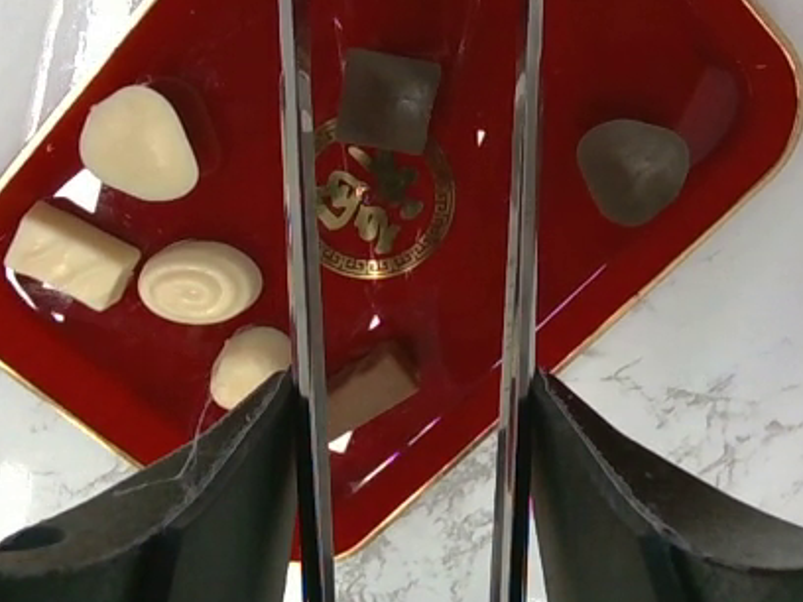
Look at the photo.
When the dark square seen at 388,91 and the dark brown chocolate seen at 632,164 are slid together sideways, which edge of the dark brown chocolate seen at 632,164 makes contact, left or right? Left
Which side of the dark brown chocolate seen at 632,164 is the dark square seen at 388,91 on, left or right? Left
